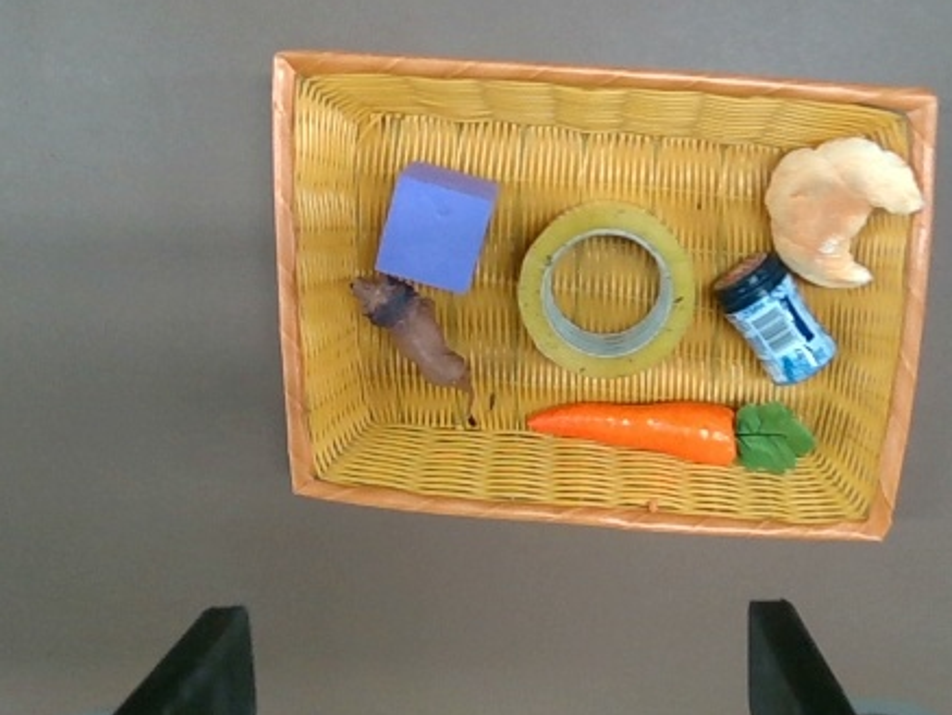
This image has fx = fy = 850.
If you wanted to hide one of these under the other, which would go underneath, the tape at x=589, y=354 or the yellow tray at x=687, y=147? the tape
Would the tape at x=589, y=354 slide through a gap that the yellow tray at x=687, y=147 only barely fits through? yes
Laying a cloth over one half of the frame, left or right, which half leaves the part of the yellow tray at x=687, y=147 covered? right
Which half of a mirrored copy of this photo contains the part of the yellow tray at x=687, y=147, left or right? left
